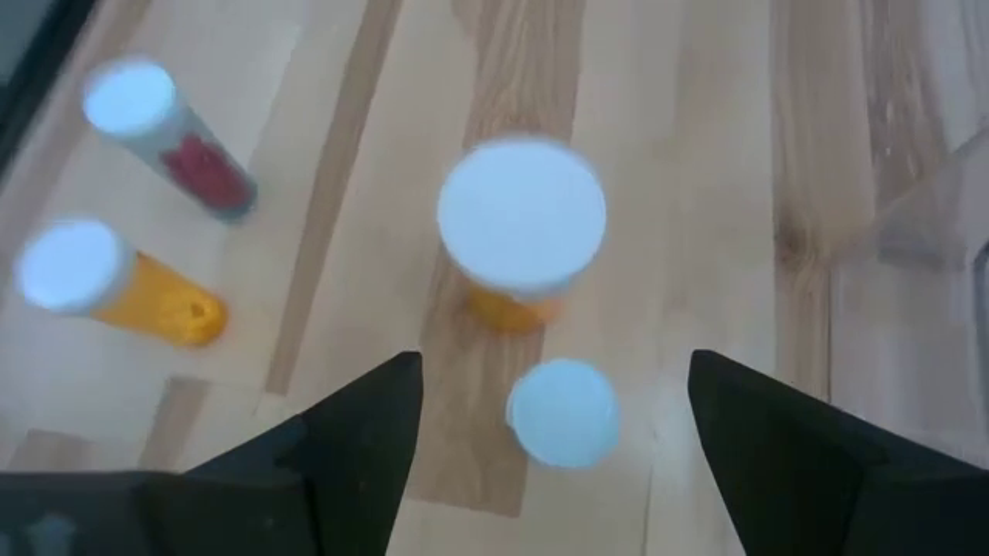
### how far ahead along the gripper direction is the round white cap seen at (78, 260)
Approx. 0.029m

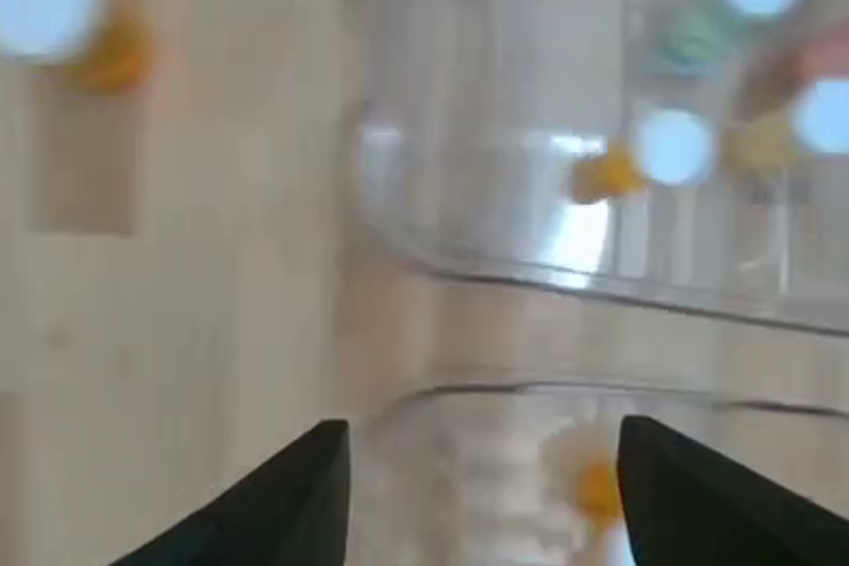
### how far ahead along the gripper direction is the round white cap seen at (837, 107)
Approx. 0.164m

